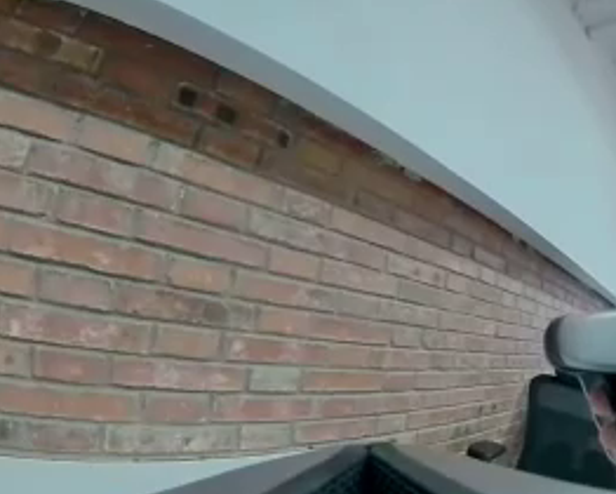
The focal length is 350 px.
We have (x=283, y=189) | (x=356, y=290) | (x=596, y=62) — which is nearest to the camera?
(x=283, y=189)

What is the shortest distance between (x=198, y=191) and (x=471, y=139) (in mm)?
641

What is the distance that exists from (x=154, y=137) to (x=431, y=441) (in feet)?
3.413

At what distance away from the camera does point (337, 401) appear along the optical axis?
745 mm

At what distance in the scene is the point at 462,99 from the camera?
31.17 inches

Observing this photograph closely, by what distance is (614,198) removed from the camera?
5.558ft

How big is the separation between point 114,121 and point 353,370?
0.675m

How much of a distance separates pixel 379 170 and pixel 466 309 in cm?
53.2

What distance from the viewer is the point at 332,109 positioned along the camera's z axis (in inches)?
25.14

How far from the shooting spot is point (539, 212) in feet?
3.365

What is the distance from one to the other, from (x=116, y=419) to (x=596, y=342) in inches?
25.06

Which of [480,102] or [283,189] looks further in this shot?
[480,102]

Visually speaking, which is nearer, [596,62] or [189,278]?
[189,278]

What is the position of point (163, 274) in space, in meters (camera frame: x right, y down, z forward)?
(-0.236, 0.041, 0.573)

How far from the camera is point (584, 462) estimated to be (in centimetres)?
91.3

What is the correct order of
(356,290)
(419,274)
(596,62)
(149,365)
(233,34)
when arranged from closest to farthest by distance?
1. (233,34)
2. (149,365)
3. (356,290)
4. (419,274)
5. (596,62)

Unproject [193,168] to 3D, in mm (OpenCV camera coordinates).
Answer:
(-194, -134, 601)

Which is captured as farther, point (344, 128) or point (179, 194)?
point (344, 128)

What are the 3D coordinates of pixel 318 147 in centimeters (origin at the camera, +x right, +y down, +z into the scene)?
(1.9, -20.8, 73.2)

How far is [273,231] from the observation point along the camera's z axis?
2.226ft

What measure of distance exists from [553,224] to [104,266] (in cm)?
132.8

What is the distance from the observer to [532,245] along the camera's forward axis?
119.1 centimetres

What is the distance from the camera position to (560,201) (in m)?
1.144
